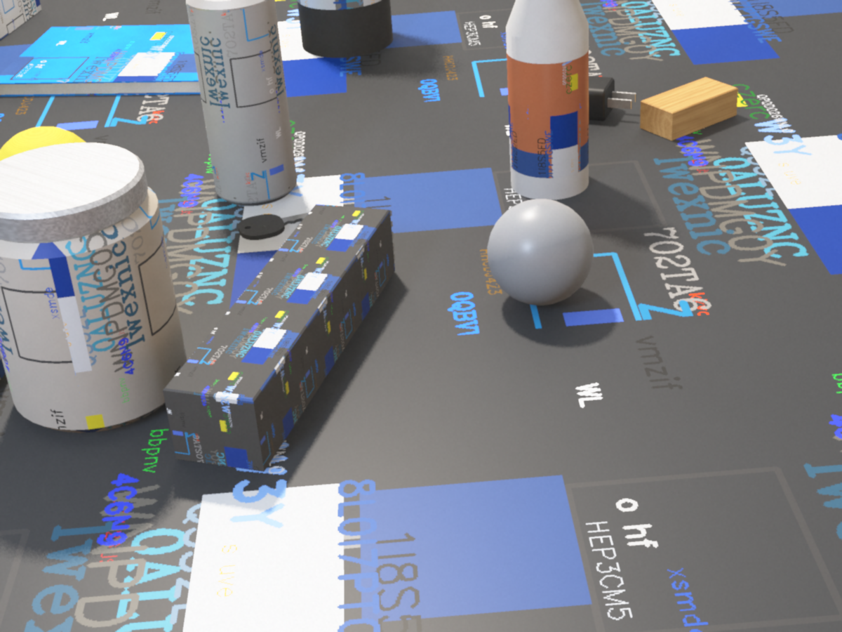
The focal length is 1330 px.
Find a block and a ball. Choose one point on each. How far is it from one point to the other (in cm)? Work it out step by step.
Block: pixel (688, 108), depth: about 89.4 cm
Ball: pixel (540, 252), depth: about 68.6 cm
Difference in the image plane: about 15.9 cm
Depth difference = 89.4 - 68.6 = 20.8 cm
Total distance = sqrt(difference in the image plane^2 + depth difference^2) = sqrt(15.9^2 + 20.8^2) = 26.2 cm
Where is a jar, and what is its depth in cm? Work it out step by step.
Position in the image: (85, 288)
Edges: (55, 145), (107, 430)
Size in the image = sqrt((107 - 55)^2 + (430 - 145)^2) = 290 px
Physical size: about 14.0 cm
Distance = focal length * physical size / size in the image = 1330 * 14.0 / 290 = 64.2 cm
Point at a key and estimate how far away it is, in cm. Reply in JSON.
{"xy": [266, 225], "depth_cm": 82.0}
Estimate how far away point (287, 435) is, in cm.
63.2
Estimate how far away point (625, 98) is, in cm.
93.7
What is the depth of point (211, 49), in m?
0.797
